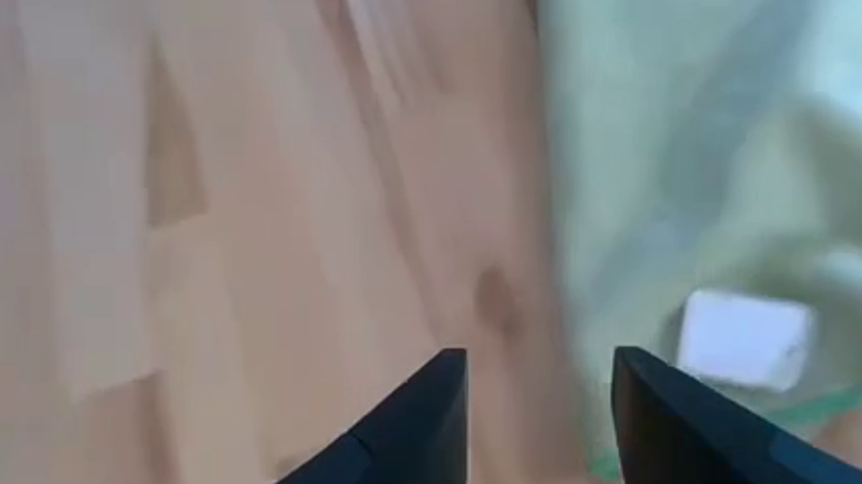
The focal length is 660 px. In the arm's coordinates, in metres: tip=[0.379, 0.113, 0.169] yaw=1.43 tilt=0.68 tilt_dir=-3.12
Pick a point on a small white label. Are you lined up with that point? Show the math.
Small white label: at (741, 337)
Spot straight below the gripper: (564, 433)
Gap right in the picture ≈ 0.072 m
Gap up in the picture ≈ 0.038 m
Picture right, in the arm's axes = (cos(yaw), sin(yaw)) = (cos(1.43), sin(1.43)) = (0.140, 0.990)
Picture up, in the arm's axes = (-sin(yaw), cos(yaw)) = (-0.990, 0.140)
Move = gap right × picture right + gap up × picture up = 0.072 × (0.140, 0.990) + 0.038 × (-0.990, 0.140) = (-0.028, 0.077) m
New position = tip + move = (0.379, 0.113) + (-0.028, 0.077) = (0.351, 0.190) m
Length of the move = √((-0.028)² + 0.077²) = 0.082 m
Lined up (within 0.02 m)? 0.082 ≥ 0.02, so no
